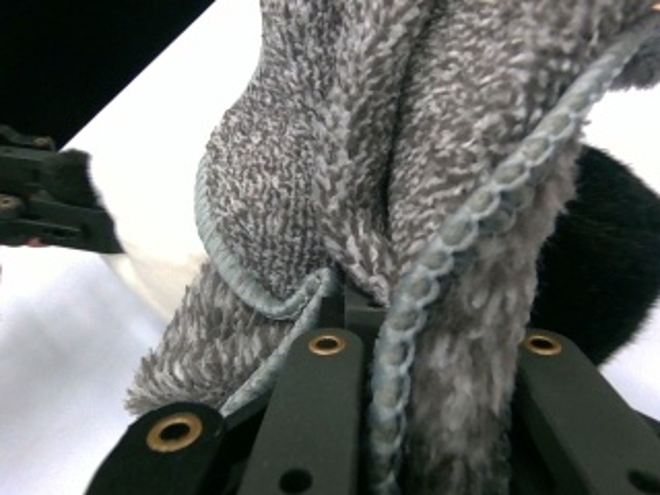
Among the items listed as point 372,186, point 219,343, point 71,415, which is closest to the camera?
point 372,186

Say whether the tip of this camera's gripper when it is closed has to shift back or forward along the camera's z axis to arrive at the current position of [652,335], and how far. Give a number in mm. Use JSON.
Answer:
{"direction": "forward", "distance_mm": 78}

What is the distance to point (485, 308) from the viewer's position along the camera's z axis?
0.066m

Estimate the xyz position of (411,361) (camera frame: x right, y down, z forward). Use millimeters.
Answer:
(12, 17, 66)

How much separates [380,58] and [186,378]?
135 millimetres

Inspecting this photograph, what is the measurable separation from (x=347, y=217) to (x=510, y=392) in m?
0.041

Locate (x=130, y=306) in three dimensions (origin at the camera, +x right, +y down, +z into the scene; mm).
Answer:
(-144, 43, 341)

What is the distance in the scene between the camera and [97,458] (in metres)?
0.283

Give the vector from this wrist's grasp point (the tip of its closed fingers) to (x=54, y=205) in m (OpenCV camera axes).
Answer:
(-0.134, -0.024, 0.086)

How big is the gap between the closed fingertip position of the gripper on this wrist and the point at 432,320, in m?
0.045

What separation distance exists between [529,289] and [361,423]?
0.033m

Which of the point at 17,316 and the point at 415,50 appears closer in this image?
the point at 415,50

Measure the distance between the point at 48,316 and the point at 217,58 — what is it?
292mm

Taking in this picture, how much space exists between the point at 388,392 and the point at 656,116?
26.8 centimetres

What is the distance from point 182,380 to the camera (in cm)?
16.9

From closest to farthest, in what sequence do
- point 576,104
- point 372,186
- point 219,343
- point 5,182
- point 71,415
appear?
point 576,104 < point 372,186 < point 219,343 < point 5,182 < point 71,415

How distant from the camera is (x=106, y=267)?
37.7 cm

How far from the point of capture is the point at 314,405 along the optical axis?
0.062m

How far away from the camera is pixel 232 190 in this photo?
137 mm

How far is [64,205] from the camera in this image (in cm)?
19.7

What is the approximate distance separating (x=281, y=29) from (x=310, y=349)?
7.0cm

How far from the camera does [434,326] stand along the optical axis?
2.61 inches

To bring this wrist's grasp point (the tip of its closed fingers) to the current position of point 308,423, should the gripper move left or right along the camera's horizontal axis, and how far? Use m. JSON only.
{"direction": "left", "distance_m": 0.022}

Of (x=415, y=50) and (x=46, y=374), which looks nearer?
(x=415, y=50)

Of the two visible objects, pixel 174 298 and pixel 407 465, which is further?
pixel 174 298

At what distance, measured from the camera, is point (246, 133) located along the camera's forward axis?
0.132 m

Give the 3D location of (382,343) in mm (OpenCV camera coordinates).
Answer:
(8, 14, 67)
